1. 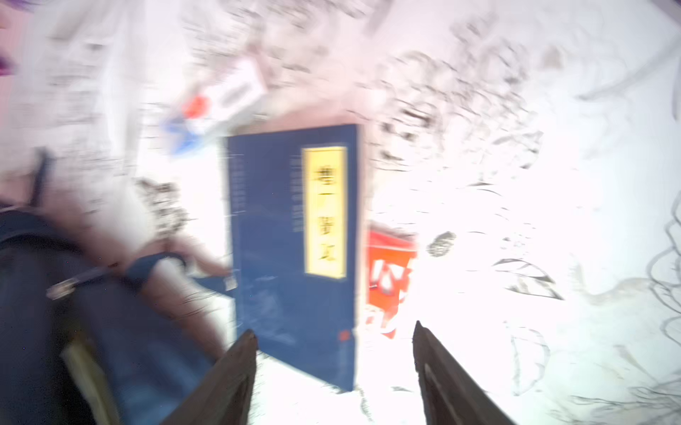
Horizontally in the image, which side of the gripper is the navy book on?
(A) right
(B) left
B
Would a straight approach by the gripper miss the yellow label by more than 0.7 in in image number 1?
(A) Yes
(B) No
A
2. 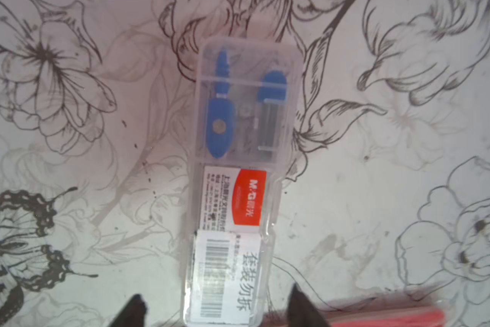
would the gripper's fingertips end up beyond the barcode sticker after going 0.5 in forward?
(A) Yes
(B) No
B
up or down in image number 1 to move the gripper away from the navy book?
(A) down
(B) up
A
